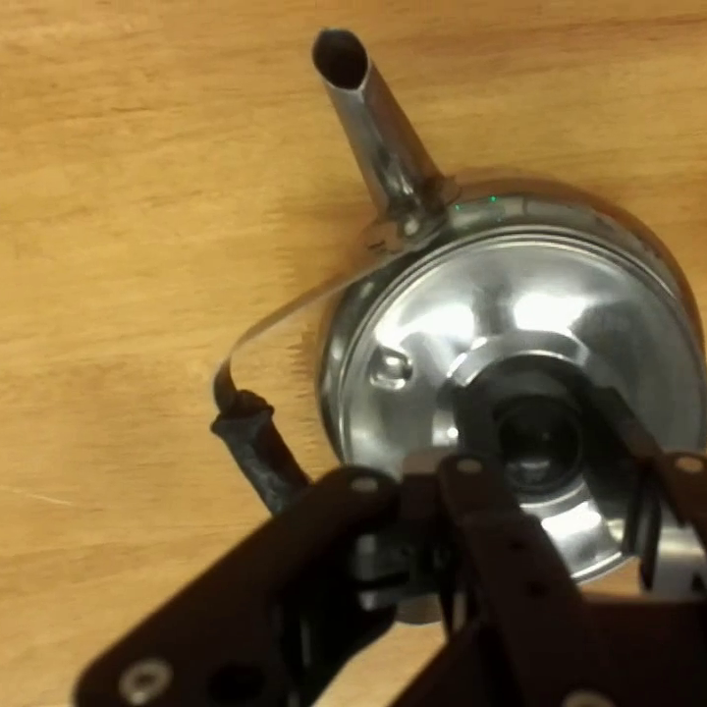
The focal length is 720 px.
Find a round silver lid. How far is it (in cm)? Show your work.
Location: (520, 293)
Edges: (346, 357), (694, 332)
Apparent span = sqrt((694 - 346)^2 + (357 - 332)^2) = 349 px
Real span: about 8.3 cm
Depth = focal length * real span / apparent span = 720 * 8.3 / 349 = 17.1 cm
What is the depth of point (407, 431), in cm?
17.4
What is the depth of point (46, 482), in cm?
27.7
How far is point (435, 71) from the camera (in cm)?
23.0
